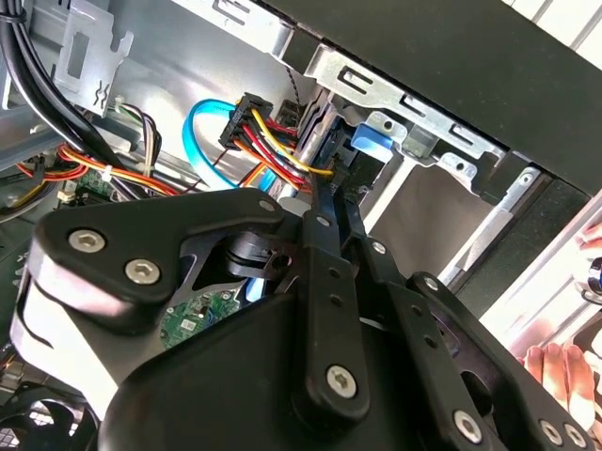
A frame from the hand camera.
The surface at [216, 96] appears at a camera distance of 11.5 in.
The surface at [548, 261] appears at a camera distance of 14.4 in.
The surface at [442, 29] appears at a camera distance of 4.7 in.
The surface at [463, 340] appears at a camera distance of 4.0 in.
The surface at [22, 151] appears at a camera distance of 8.9 in.
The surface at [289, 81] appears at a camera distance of 11.3 in.
